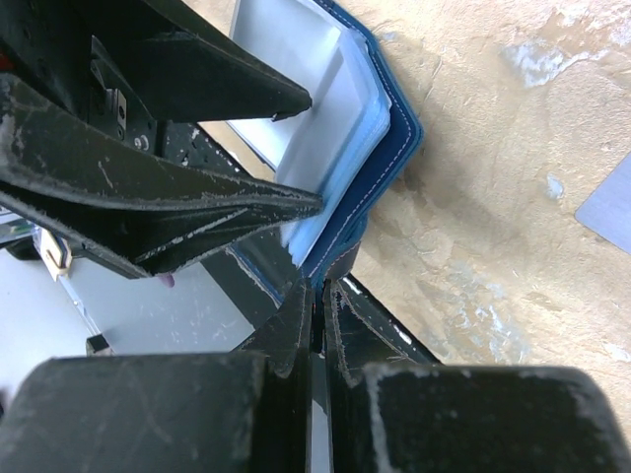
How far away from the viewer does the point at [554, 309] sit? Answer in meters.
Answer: 0.162 m
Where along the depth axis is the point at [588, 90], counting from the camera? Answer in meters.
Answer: 0.132 m
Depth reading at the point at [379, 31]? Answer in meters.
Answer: 0.175 m
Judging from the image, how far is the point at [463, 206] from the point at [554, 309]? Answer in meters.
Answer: 0.058 m
